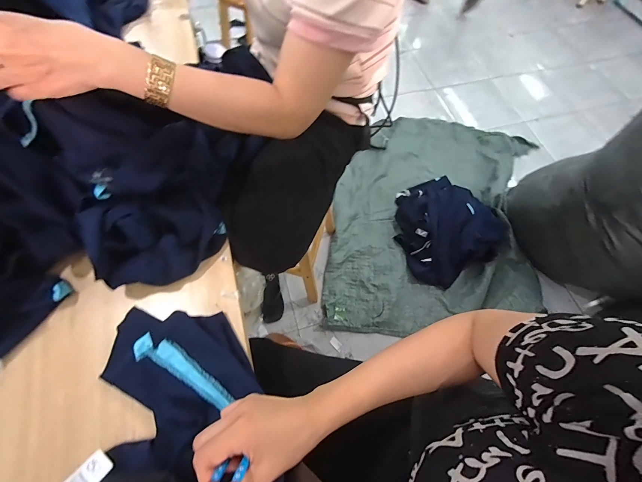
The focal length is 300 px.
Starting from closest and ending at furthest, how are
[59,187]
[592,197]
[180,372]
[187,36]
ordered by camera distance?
[180,372] → [59,187] → [187,36] → [592,197]

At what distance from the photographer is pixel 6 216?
0.401 m

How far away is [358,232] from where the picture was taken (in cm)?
139.9

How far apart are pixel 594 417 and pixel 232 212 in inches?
18.38

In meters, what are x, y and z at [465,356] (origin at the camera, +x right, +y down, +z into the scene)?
(0.158, 0.127, 0.323)

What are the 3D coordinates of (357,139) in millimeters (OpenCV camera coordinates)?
(79, -219, 634)

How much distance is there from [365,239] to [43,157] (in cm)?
113.8

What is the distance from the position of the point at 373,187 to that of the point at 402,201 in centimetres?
16.4

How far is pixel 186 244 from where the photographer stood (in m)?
0.458

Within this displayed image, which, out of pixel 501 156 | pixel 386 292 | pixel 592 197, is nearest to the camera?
pixel 592 197

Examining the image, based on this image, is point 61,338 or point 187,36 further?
point 187,36

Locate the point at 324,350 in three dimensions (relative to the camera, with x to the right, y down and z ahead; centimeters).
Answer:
(1.6, 43.8, 117.8)

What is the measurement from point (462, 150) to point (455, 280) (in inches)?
29.28

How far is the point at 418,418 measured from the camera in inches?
15.74

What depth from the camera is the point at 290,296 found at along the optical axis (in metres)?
1.270

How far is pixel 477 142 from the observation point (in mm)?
1659

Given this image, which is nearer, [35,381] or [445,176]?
[35,381]

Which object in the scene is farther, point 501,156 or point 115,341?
point 501,156

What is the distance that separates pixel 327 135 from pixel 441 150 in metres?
1.252

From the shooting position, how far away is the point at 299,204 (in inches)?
20.81

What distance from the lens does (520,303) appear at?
120.7 centimetres

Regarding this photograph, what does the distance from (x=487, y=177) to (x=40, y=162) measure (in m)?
1.700

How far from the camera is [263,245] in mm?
510
